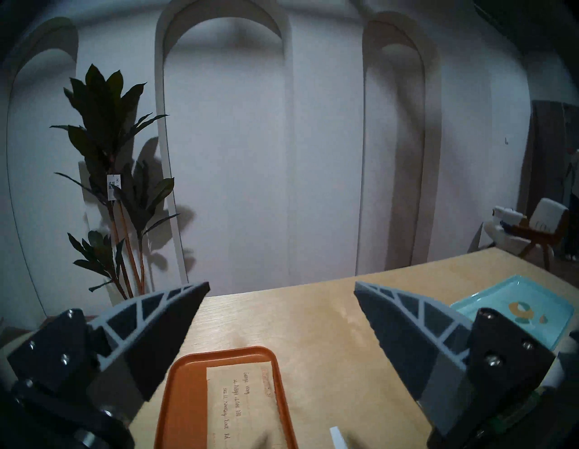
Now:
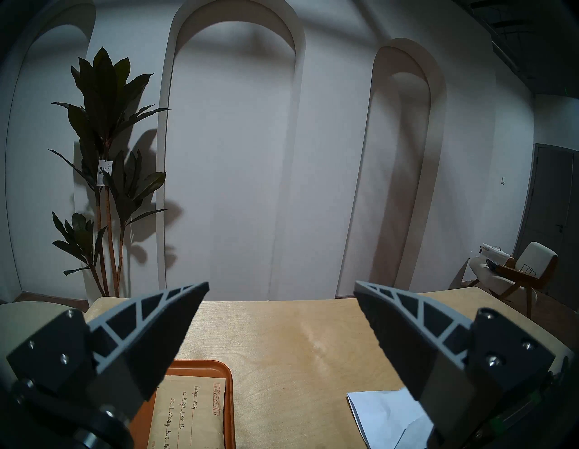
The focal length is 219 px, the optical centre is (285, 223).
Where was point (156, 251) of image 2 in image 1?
[175, 256]
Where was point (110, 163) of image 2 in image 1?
[117, 177]
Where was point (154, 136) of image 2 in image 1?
[156, 144]
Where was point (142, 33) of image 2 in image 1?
[127, 44]
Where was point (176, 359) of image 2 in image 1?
[221, 350]
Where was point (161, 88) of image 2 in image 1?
[155, 95]
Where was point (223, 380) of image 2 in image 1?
[269, 364]
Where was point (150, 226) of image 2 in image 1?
[166, 233]
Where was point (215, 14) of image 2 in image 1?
[197, 14]
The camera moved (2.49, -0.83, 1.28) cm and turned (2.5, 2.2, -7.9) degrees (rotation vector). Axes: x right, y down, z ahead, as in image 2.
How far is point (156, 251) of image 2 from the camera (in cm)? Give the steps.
Same point in image 1: (175, 256)
Lens distortion: too large to triangulate
Estimated depth ~ 128.4 cm
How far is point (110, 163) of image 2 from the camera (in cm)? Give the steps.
Same point in image 1: (117, 177)
Lens distortion: too large to triangulate
Estimated depth ~ 94.4 cm
